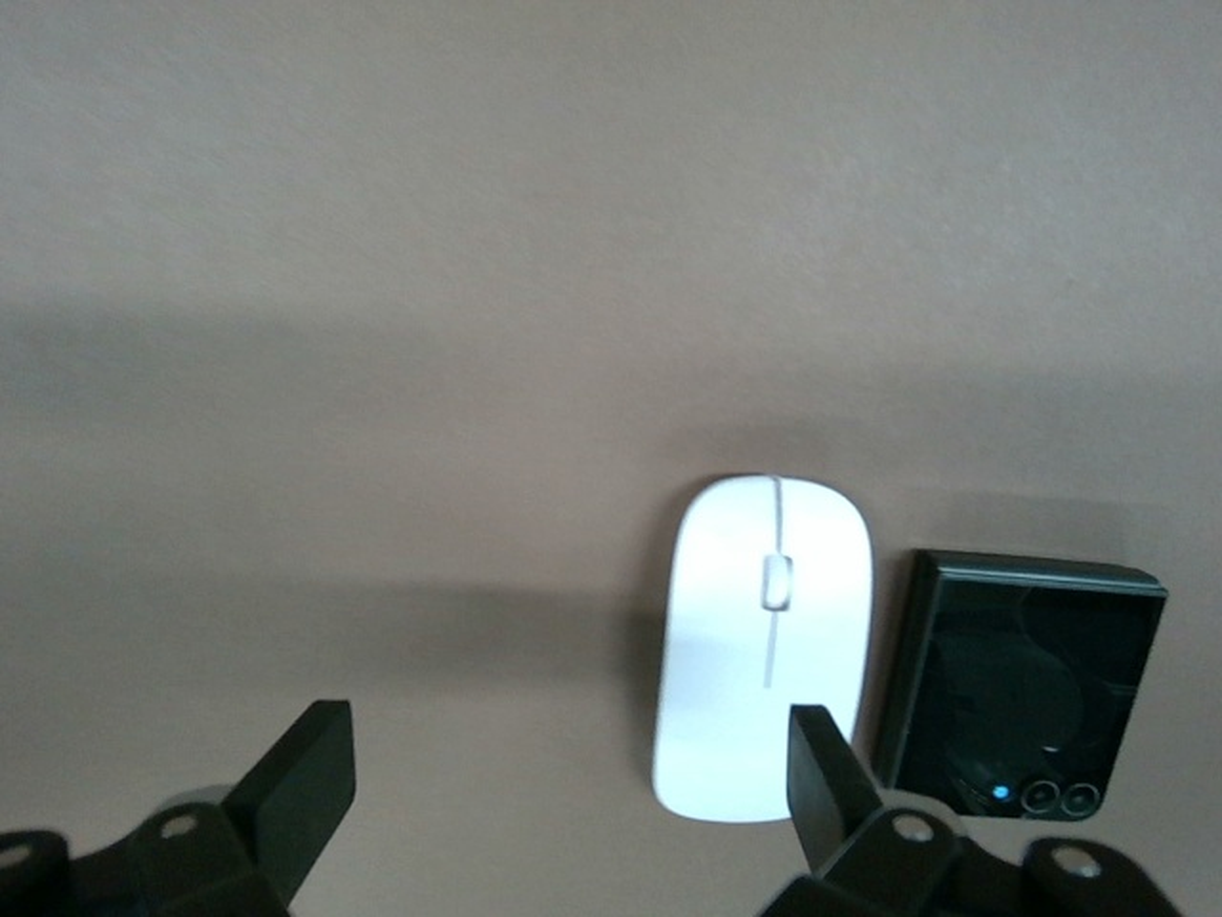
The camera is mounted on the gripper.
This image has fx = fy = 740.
**Measure the width of the white mouse from the image.
A: 2.3 inches
B: 3.5 inches
C: 5.4 inches**
A: 2.3 inches

**Give me the direct distance from the white mouse at [764, 640] to the black phone at [1016, 681].
A: 2.2 inches
B: 1.5 inches
C: 3.3 inches**
C: 3.3 inches

